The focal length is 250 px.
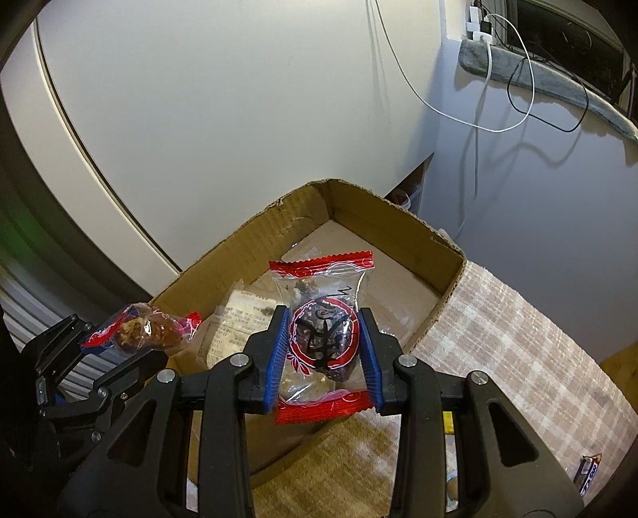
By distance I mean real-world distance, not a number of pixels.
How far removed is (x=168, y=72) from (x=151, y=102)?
28 mm

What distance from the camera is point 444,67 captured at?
0.384 metres

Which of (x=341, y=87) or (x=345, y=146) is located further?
(x=345, y=146)

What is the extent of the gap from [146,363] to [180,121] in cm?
18.2

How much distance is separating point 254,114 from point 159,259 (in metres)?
0.170

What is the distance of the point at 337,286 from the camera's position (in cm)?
11.6

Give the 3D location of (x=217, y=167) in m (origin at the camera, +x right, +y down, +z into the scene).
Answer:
(-0.099, -0.080, 0.212)

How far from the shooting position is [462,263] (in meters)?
0.162

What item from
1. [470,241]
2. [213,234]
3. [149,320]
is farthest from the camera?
[470,241]

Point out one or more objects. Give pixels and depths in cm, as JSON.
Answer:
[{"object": "box", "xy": [399, 223], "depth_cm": 20.9}, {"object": "like packet", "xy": [323, 331], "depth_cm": 10.0}, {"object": "pale flat packet", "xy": [239, 323], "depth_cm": 18.7}, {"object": "checked cloth", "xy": [518, 339], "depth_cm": 16.5}, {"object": "white wall panel", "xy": [219, 120], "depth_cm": 18.7}]

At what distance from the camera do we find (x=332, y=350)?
9.8 cm

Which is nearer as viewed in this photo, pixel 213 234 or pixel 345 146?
pixel 213 234

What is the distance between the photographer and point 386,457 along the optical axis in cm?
13.5

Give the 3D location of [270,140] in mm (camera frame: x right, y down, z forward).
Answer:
(-53, -117, 240)

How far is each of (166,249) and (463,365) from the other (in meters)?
0.297

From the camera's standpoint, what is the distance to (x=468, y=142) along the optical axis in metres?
0.484

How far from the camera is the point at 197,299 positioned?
0.695 feet

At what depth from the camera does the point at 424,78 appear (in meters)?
0.370
